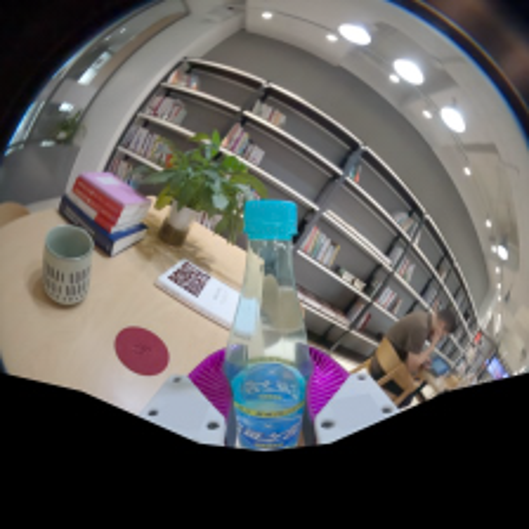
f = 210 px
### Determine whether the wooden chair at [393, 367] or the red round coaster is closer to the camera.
The red round coaster

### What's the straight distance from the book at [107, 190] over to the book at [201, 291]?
33.7 cm

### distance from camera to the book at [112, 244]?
34.3 cm

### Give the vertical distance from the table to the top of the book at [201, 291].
2.0 cm

